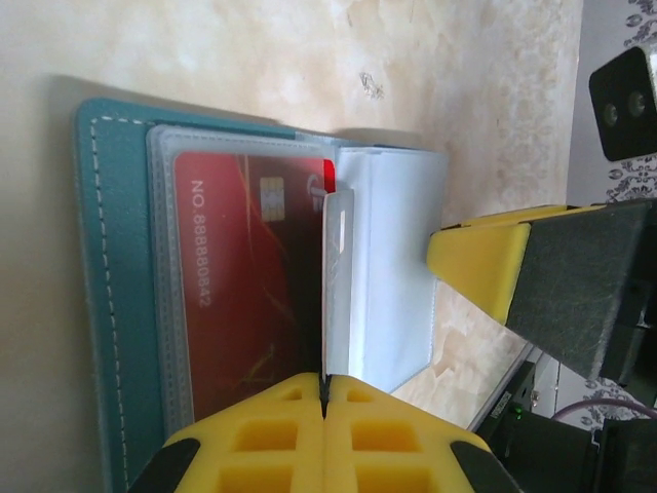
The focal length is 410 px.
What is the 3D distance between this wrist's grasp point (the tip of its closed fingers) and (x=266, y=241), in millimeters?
40

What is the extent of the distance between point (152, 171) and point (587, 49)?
0.587m

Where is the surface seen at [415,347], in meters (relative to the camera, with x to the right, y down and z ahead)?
(0.041, 0.042, 0.175)

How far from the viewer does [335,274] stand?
103mm

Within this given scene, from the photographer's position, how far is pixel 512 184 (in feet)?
1.000

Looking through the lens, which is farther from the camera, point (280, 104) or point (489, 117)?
point (489, 117)

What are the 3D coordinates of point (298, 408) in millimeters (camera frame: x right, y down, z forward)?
(-4, 29, 74)

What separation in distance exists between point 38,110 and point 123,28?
2.4 centimetres

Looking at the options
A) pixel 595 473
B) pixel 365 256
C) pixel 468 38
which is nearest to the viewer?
pixel 365 256

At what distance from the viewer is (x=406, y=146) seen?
173 millimetres

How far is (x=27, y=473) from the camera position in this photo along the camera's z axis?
0.076 metres

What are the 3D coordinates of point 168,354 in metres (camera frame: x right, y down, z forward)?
(-0.032, 0.022, 0.086)

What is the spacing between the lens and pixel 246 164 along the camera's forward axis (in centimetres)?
9.4

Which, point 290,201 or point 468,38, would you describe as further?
point 468,38

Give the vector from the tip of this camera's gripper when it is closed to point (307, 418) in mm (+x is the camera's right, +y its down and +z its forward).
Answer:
(-3, -5, -24)

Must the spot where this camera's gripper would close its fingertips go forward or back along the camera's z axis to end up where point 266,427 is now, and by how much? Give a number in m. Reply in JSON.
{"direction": "back", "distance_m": 0.023}

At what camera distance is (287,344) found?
0.359 ft

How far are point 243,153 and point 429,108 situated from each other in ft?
0.404

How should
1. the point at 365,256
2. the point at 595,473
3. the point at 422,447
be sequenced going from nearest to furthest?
the point at 422,447
the point at 365,256
the point at 595,473

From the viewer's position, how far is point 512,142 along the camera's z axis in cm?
29.3

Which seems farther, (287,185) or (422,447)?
(287,185)

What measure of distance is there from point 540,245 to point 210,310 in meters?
0.107

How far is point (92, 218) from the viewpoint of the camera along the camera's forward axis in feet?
0.242

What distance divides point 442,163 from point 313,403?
132mm

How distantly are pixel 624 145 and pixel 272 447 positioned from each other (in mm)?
188

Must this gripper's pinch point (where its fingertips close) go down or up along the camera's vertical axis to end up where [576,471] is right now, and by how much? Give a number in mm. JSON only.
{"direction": "down", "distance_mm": 122}

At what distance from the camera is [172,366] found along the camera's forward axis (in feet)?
0.283
